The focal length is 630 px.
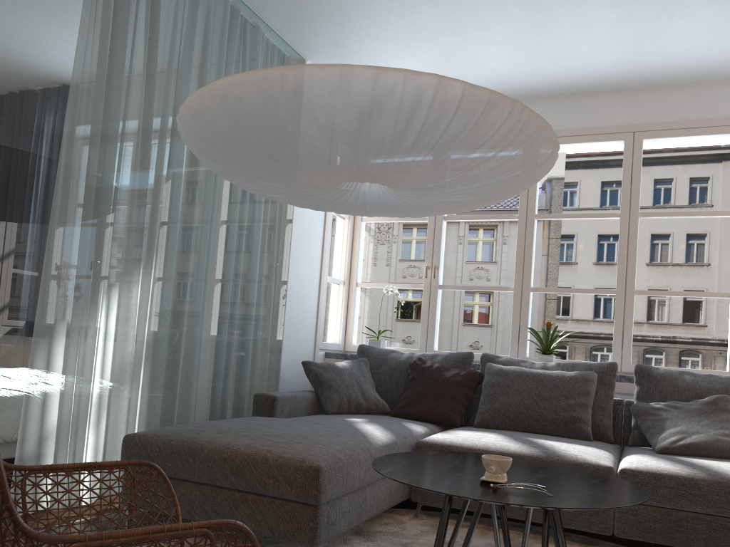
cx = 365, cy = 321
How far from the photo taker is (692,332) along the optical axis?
171 feet

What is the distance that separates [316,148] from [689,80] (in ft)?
10.9

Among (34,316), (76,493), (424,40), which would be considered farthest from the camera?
(424,40)

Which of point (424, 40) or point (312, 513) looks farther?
point (424, 40)

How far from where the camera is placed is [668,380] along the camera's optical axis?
355cm

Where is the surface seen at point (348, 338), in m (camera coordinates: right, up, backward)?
(-0.13, -0.14, -5.07)

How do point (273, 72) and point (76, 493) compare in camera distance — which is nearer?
point (273, 72)

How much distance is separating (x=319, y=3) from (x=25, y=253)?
2.20m

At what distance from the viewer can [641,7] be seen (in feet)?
11.1

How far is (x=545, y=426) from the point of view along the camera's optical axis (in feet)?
11.6

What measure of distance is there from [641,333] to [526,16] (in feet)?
183

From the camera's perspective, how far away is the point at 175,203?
3.20 metres

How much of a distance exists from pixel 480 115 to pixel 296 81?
558 millimetres

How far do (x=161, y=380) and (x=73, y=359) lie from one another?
56 centimetres

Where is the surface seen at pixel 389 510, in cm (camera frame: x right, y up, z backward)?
(13, -99, -330)

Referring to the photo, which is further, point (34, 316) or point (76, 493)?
point (76, 493)

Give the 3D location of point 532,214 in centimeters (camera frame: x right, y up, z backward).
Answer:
(121, 77, -455)

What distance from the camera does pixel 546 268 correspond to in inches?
2304

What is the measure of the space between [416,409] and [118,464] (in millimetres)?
2222

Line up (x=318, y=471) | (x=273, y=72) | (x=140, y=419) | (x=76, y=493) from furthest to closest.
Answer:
(x=140, y=419) > (x=76, y=493) > (x=318, y=471) > (x=273, y=72)

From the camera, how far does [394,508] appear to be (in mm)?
3354

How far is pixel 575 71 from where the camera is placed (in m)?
4.18

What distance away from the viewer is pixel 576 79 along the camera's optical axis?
4288 millimetres
